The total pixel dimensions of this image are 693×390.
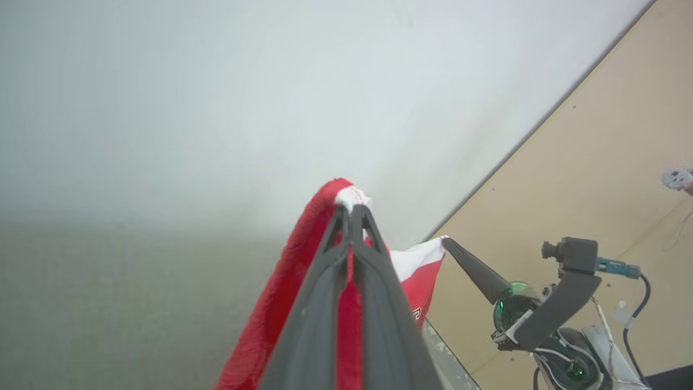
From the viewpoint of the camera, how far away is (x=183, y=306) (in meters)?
0.336

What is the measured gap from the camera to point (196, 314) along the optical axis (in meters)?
0.338

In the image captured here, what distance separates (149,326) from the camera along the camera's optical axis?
292 mm

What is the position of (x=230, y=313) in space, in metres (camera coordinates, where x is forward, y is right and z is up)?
(0.370, -0.166, -0.151)

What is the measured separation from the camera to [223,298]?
0.379 meters

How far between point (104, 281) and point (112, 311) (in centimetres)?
4.5

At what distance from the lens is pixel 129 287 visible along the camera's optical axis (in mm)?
314

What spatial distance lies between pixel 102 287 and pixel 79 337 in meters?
0.067

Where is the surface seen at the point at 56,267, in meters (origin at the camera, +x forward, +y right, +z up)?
(0.280, -0.330, -0.068)

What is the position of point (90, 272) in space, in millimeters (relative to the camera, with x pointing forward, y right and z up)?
(300, -306, -77)

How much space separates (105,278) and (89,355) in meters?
0.101

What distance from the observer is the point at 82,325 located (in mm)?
251

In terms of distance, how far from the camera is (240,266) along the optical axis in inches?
16.26

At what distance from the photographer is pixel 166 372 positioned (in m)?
0.266

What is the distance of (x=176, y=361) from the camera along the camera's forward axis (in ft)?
0.919

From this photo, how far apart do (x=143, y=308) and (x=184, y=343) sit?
0.216 feet
